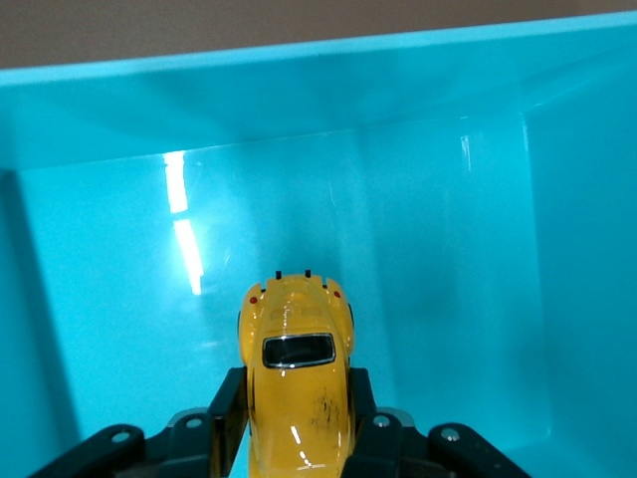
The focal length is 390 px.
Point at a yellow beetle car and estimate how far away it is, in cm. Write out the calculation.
Pixel: (295, 321)
Edge pixels: (248, 374), (348, 373)
Apparent size = sqrt((348 - 248)^2 + (374 - 373)^2) = 100 px
Actual size: about 3.8 cm
Depth = focal length * actual size / apparent size = 390 * 3.8 / 100 = 14.8 cm
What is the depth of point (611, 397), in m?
0.213
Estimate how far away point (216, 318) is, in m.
0.221
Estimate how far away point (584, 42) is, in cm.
14.5
